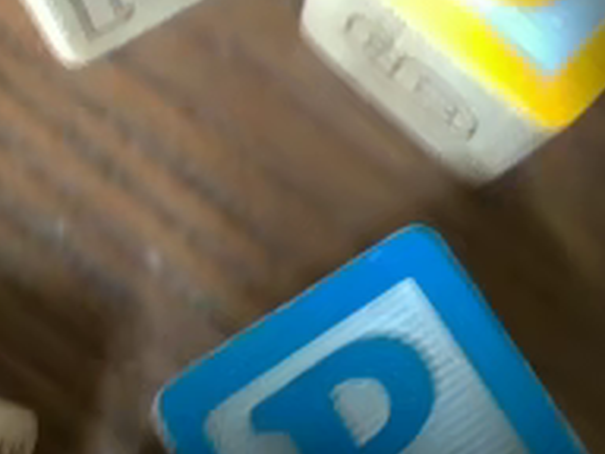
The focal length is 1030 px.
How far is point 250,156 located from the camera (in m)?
0.12

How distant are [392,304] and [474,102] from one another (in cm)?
2.3

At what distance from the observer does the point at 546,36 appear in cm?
9.6

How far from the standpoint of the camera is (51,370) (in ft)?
0.39

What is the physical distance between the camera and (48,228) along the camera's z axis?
120 millimetres

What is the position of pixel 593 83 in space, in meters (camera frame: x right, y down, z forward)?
(0.026, -0.013, 0.095)

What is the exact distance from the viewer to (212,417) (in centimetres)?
8.9

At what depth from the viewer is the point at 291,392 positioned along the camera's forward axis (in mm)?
90

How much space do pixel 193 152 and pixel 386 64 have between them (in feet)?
0.09

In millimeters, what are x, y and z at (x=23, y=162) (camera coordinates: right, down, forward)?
(-33, -8, 121)

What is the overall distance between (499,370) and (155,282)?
0.150ft

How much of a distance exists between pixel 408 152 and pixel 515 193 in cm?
1.4

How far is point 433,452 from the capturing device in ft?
0.29

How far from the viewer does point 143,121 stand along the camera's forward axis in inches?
4.84

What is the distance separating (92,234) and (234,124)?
0.84 inches

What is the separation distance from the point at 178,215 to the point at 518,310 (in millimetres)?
42

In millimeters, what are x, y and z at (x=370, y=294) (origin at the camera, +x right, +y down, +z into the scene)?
(6, 6, 91)

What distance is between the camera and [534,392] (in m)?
0.09
